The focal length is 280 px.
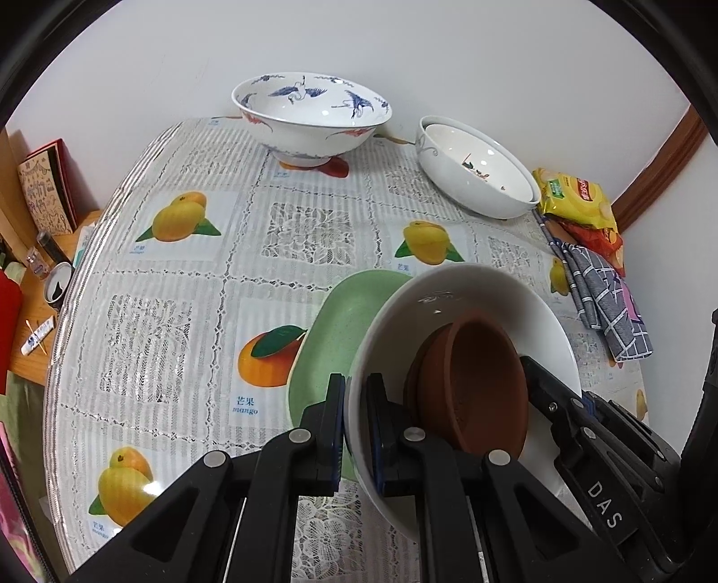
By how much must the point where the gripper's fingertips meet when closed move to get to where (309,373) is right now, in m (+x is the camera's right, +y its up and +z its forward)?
(-0.027, -0.002, 0.032)

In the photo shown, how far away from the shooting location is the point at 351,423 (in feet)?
0.272

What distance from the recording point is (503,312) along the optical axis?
0.131 m

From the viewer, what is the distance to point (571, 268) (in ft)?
1.064

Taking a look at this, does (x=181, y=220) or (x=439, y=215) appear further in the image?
(x=439, y=215)

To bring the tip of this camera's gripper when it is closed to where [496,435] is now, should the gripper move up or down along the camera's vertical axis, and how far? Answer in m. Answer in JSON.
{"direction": "down", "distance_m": 0.024}

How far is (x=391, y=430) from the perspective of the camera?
0.263 feet

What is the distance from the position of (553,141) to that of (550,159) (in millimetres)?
45

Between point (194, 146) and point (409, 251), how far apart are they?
0.979 ft

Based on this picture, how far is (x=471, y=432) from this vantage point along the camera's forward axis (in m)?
0.113

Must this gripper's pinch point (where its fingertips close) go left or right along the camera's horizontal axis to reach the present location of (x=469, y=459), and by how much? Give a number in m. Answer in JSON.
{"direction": "right", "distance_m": 0.035}

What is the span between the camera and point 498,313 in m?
0.132

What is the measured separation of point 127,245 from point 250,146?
192 mm

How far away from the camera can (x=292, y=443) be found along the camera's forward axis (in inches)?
2.90

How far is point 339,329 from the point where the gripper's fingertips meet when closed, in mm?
54

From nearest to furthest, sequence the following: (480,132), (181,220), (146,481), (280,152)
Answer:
1. (146,481)
2. (181,220)
3. (280,152)
4. (480,132)

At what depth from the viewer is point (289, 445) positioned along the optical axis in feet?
0.237

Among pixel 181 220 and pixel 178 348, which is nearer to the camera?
pixel 178 348

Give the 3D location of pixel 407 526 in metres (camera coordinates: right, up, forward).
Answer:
(0.018, -0.071, 0.071)

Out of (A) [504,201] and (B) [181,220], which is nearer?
(B) [181,220]

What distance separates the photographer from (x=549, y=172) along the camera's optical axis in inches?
14.49

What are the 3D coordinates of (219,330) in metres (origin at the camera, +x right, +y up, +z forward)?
(-0.097, -0.013, 0.182)

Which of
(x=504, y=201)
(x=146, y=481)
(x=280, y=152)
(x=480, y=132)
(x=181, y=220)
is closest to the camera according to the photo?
(x=146, y=481)

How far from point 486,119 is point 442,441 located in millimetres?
482

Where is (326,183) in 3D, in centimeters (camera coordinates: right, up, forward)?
(-3.2, 14.1, 27.9)

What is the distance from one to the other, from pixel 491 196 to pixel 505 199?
0.055ft

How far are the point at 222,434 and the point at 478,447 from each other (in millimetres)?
151
